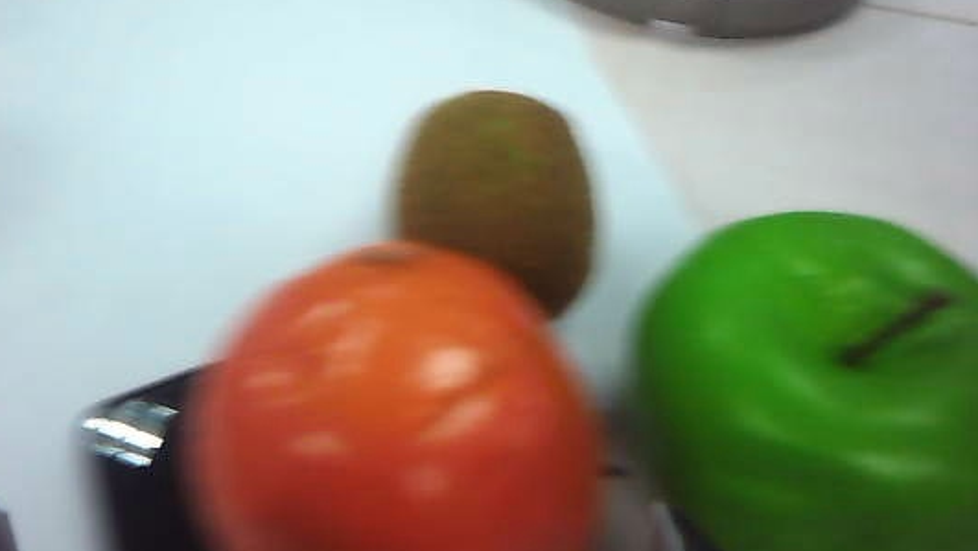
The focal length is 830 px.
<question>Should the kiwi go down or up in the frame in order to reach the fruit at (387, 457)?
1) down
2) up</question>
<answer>1</answer>
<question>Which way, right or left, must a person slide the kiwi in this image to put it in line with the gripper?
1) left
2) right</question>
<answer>1</answer>
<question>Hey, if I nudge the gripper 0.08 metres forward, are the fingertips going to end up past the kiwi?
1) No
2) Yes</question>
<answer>1</answer>
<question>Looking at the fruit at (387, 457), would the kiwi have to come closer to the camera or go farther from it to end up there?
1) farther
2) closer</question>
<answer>2</answer>
